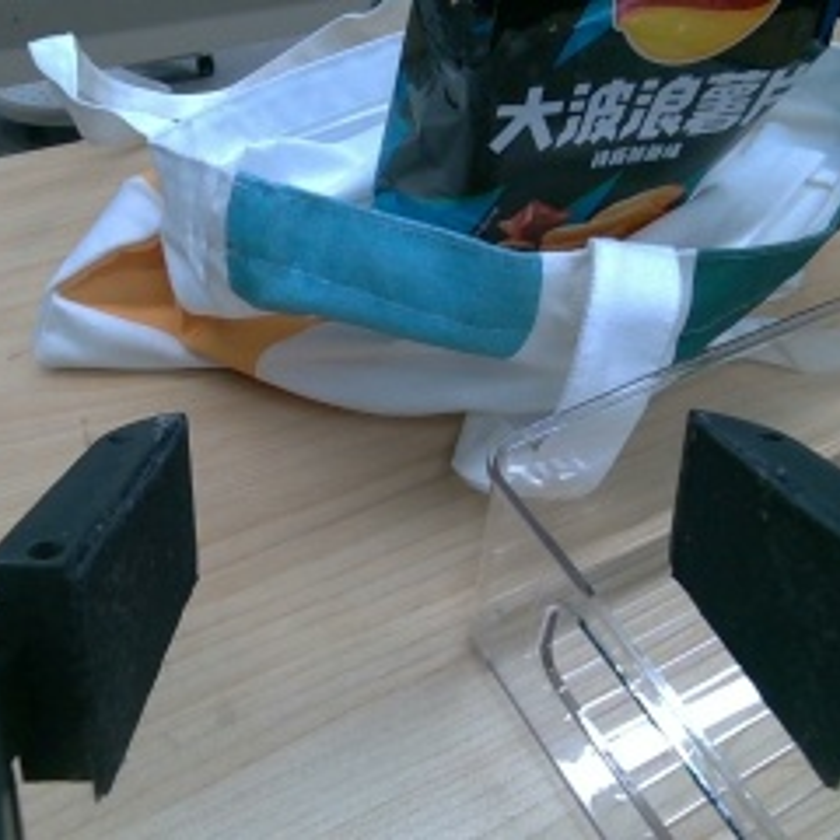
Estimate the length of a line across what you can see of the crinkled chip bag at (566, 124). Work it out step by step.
Physical span: about 12.5 cm
Edges: (386, 124), (750, 124)
Span in pixels = 750 - 386 = 364 px
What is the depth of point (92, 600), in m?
0.071
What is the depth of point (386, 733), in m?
0.209
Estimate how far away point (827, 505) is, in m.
0.076
